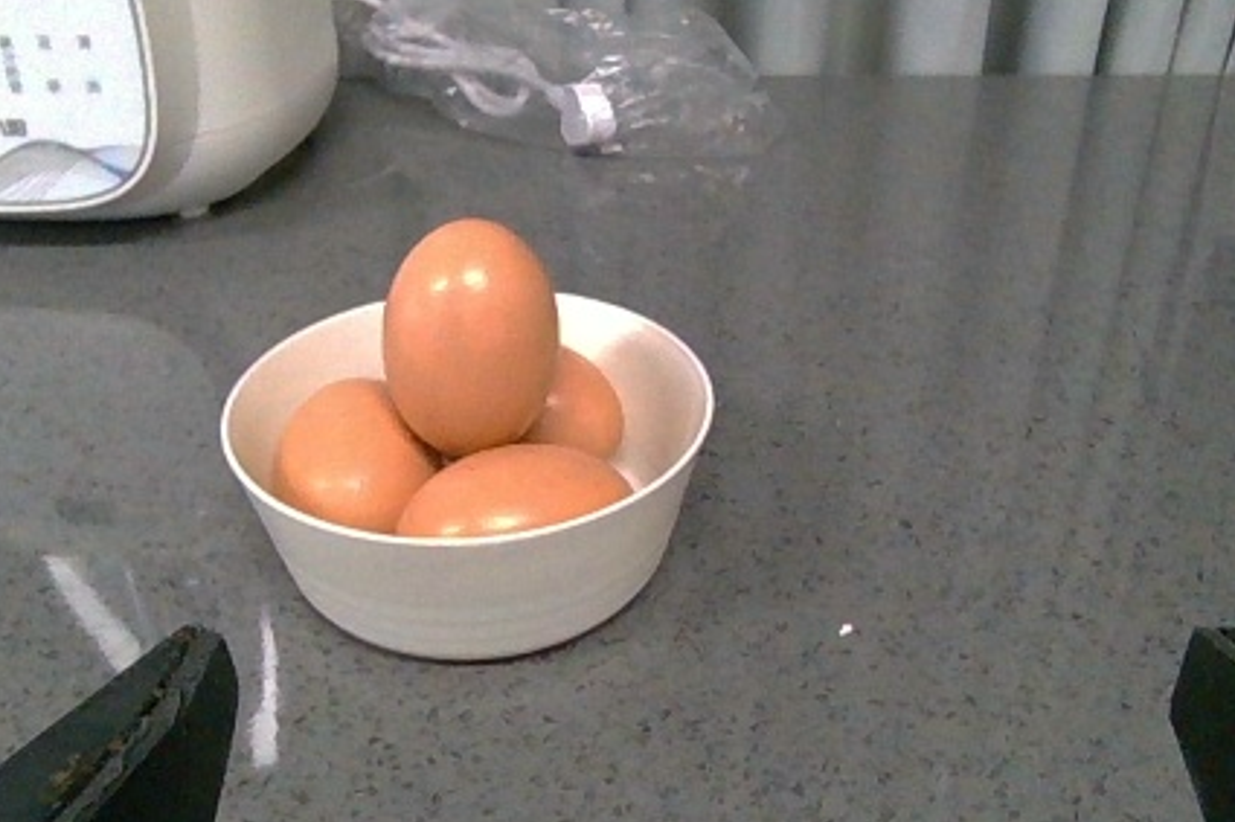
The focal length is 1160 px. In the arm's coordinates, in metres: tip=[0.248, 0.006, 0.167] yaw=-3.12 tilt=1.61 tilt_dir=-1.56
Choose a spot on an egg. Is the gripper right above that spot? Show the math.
Egg: pixel (472, 335)
Going straight down, the gripper lands: below the picture
Error right in the picture ≈ -0.036 m
Error up in the picture ≈ 0.159 m
Picture right, in the arm's axes = (cos(yaw), sin(yaw)) = (cos(-3.12), sin(-3.12)) = (-1.000, -0.022)
Picture up, in the arm's axes = (-sin(yaw), cos(yaw)) = (0.022, -1.000)
Move = error right × picture right + error up × picture up = -0.036 × (-1.000, -0.022) + 0.159 × (0.022, -1.000) = (0.039, -0.158) m
Target = tip + move = (0.248, 0.006) + (0.039, -0.158) = (0.287, -0.152) m
Length of the move = √(0.039² + (-0.158)²) = 0.163 m
Lined up (within 0.02 m)? 0.163 ≥ 0.02, so no
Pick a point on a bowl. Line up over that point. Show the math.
Bowl: pixel (634, 535)
Going straight down, the gripper lands: below the picture
Error right in the picture ≈ 0.000 m
Error up in the picture ≈ 0.135 m
Picture right, in the arm's axes = (cos(yaw), sin(yaw)) = (cos(-3.12), sin(-3.12)) = (-1.000, -0.022)
Picture up, in the arm's axes = (-sin(yaw), cos(yaw)) = (0.022, -1.000)
Move = error right × picture right + error up × picture up = 0.000 × (-1.000, -0.022) + 0.135 × (0.022, -1.000) = (0.003, -0.135) m
Target = tip + move = (0.248, 0.006) + (0.003, -0.135) = (0.251, -0.129) m
Length of the move = √(0.003² + (-0.135)²) = 0.135 m
Lined up before moving (within 0.02 m)? 0.135 ≥ 0.02, so no
